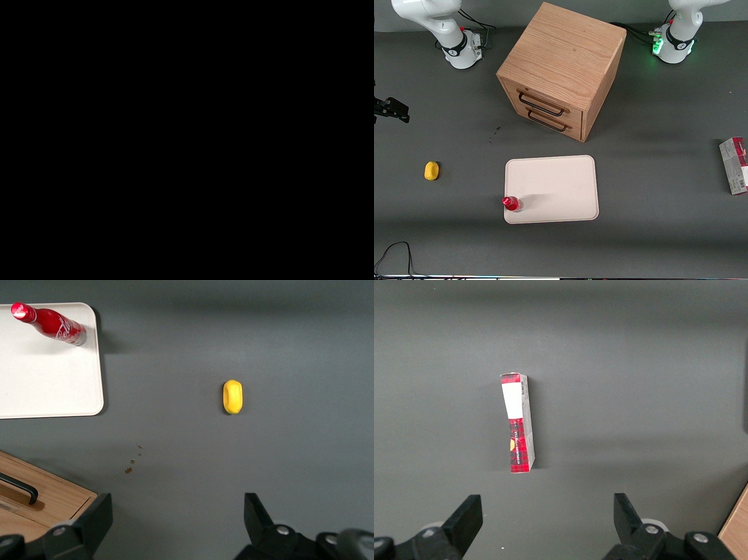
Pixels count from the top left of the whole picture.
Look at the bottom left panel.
Edge to edge, the bottle at 51,322 spans 49 millimetres.
Taking depth into account, the bottle at 51,322 and the tray at 46,386 are 203 millimetres apart.
Measured from the camera, the farther of the bottle at 51,322 and the tray at 46,386 is the tray.
